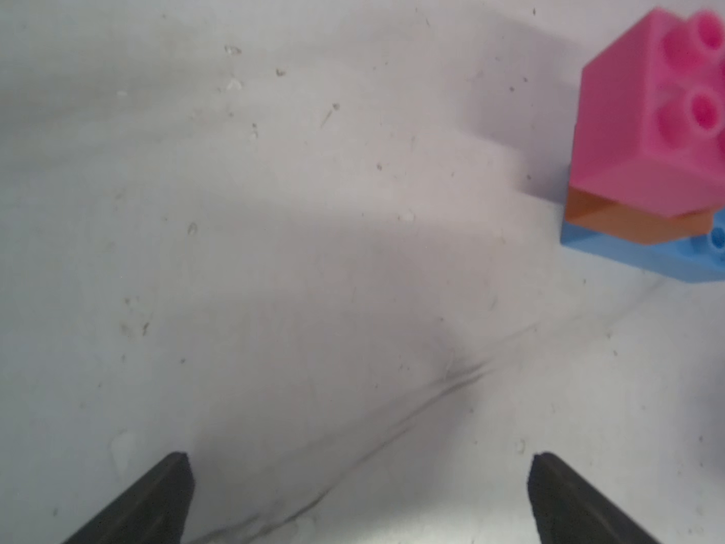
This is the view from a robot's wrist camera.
(1) Looking at this photo, what's the depth of the point at x=185, y=255?
A) 5.0 cm
B) 1.2 cm
C) 2.5 cm
D) 10.4 cm
Solution: D
(2) How far is the point at x=480, y=473 from me, looking through this camera?
A) 21.9 cm
B) 11.4 cm
Solution: B
(3) What's the range from the camera to the point at x=430, y=305?
A) 8.2 cm
B) 11.7 cm
Solution: B
(4) how far away is the point at x=245, y=58 from the point at x=430, y=305
A) 9.7 cm
B) 5.2 cm
Solution: A
(5) Say which is more distant from the camera: the point at x=537, y=253 or the point at x=651, y=66.
A) the point at x=537, y=253
B) the point at x=651, y=66
Solution: A
